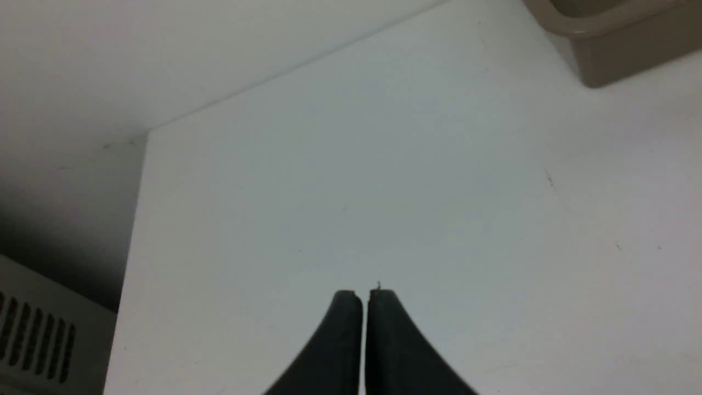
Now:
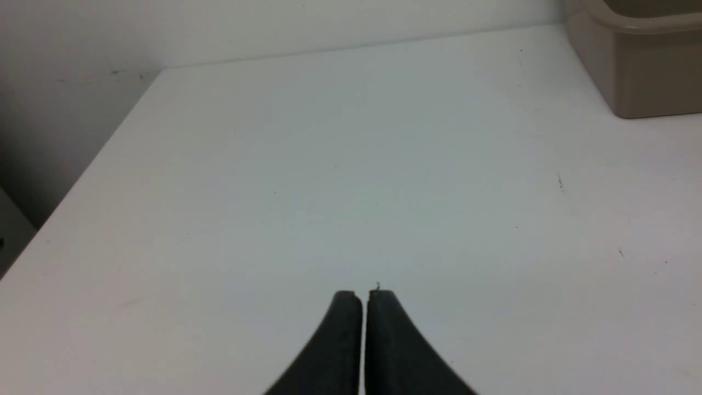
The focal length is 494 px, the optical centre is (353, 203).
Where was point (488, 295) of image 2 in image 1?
[507, 320]
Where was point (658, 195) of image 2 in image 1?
[639, 174]
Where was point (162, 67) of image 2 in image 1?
[148, 129]
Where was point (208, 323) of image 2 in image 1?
out of view
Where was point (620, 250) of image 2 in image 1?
[612, 245]
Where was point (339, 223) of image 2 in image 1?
[362, 273]
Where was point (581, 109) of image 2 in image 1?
[552, 85]
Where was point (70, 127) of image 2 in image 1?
[84, 201]
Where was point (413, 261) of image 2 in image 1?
[436, 300]
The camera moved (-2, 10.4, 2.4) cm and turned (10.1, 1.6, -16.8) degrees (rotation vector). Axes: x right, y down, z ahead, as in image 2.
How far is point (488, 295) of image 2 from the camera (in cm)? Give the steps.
Match in image 1: (507, 320)
Lens distortion: small
Without the rotation = (507, 320) rotated by (-10.1, -1.6, 16.8) degrees = (446, 456)
Parallax in y = 456 − 295 = 161 px
Pixels from centre = 456 − 203 = 253 px
Depth = (focal length × move down − pixels from centre × move ahead) / parallax = (494 × 10.4 − 253 × 2.4) / 161 = (5137.6 − 607.2) / 161 = 4530.4 / 161 = 28.1 cm
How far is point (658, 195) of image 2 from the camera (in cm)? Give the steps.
Match in image 1: (639, 174)
Lens distortion: small
Without the rotation = (639, 174) rotated by (-10.1, -1.6, 16.8) degrees = (610, 343)
Parallax in y = 343 − 195 = 148 px
Pixels from centre = 343 − 203 = 140 px
Depth = (focal length × move down − pixels from centre × move ahead) / parallax = (494 × 10.4 − 140 × 2.4) / 148 = (5137.6 − 336) / 148 = 4801.6 / 148 = 32.4 cm
